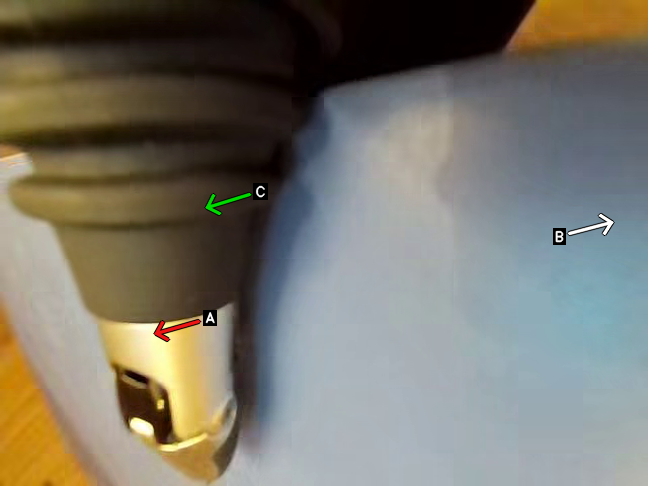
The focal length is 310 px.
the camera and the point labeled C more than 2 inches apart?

yep

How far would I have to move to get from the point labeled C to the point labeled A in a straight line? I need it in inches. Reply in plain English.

I'd say 1.6 inches.

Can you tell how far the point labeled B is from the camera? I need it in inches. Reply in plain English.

About 3.4 inches from the camera.

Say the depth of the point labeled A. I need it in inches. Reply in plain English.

3.5 inches.

